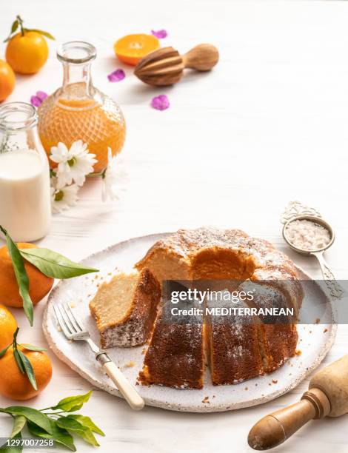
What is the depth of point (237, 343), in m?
1.251
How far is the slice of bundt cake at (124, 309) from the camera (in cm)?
131.0
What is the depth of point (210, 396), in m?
1.279
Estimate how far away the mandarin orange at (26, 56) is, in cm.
175.2
